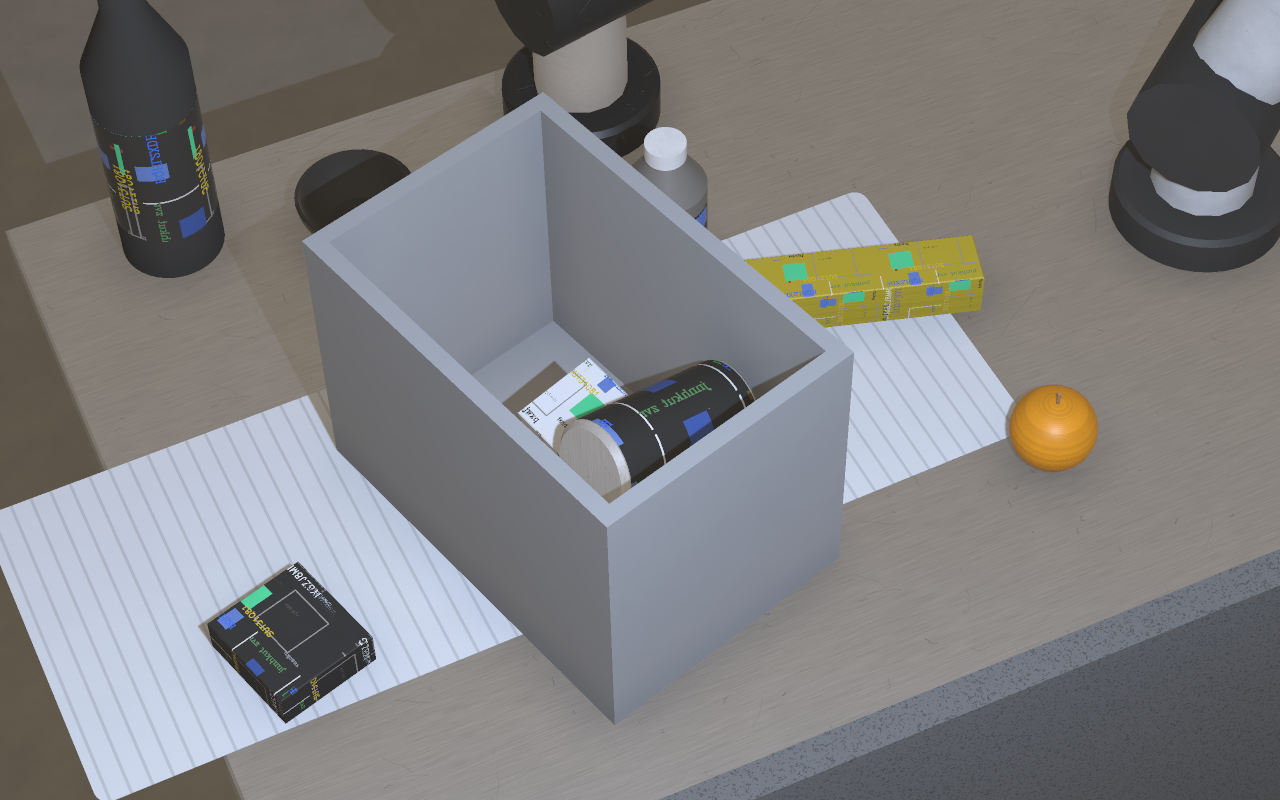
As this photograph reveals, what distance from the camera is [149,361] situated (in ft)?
6.500

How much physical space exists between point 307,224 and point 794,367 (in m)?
0.452

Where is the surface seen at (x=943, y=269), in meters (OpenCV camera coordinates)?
(0.218, -0.094, 1.975)

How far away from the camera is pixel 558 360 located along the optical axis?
197.2cm

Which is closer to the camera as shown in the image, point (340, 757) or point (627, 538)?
point (627, 538)

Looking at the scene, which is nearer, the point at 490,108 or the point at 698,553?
the point at 698,553

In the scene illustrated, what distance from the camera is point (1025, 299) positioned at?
200.6 centimetres

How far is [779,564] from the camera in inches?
71.15

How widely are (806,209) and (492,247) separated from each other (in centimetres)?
29.0

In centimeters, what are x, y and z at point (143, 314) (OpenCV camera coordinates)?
(-36.2, -6.2, 200.9)

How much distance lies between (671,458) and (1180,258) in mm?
488

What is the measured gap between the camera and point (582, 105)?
2.075m

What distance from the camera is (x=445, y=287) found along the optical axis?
1.875 meters

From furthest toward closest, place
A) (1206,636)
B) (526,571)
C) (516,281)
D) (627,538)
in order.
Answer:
(516,281) > (526,571) > (627,538) > (1206,636)

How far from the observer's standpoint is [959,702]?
1.409 meters

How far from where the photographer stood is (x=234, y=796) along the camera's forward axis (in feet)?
8.555

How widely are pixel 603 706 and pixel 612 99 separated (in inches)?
20.53
